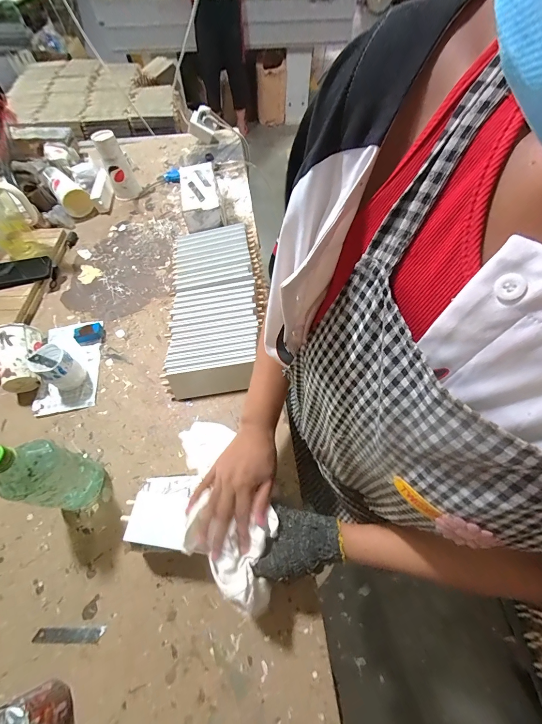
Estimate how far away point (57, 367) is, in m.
0.583
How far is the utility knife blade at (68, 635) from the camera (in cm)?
43.0
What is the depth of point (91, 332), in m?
0.685
